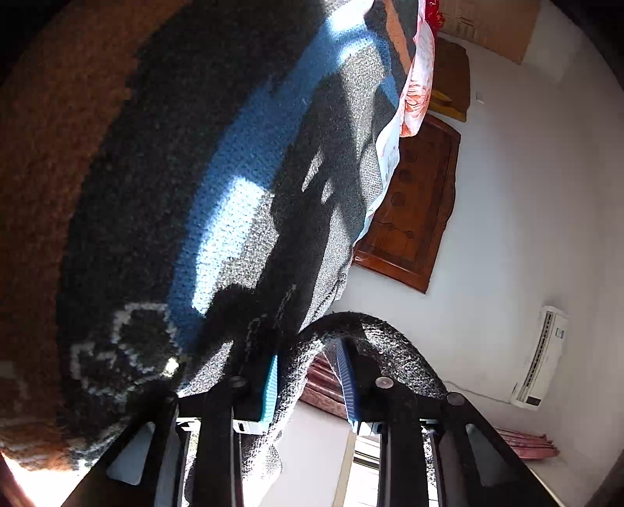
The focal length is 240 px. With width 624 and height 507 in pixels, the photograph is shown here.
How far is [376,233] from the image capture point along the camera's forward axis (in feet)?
4.811

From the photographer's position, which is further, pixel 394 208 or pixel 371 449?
pixel 394 208

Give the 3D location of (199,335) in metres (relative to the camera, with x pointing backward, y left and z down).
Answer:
(-0.084, 0.043, 0.026)

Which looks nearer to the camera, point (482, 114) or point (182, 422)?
point (182, 422)

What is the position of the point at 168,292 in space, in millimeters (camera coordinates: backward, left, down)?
(-66, 45, 8)

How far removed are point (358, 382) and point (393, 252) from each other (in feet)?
4.725

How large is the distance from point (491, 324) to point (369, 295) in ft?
2.922

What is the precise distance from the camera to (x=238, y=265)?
9.5 centimetres

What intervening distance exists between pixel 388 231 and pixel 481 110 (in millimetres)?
1670

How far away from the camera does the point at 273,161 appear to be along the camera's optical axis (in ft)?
0.288

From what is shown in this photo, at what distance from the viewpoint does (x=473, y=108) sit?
1.475 meters

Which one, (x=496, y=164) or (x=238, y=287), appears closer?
(x=238, y=287)

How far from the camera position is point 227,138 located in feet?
0.206

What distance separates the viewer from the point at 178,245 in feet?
0.210

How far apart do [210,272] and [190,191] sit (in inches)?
1.24

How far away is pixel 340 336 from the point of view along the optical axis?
10.0cm

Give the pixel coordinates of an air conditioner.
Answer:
(542, 359)

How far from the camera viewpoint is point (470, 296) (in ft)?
4.304
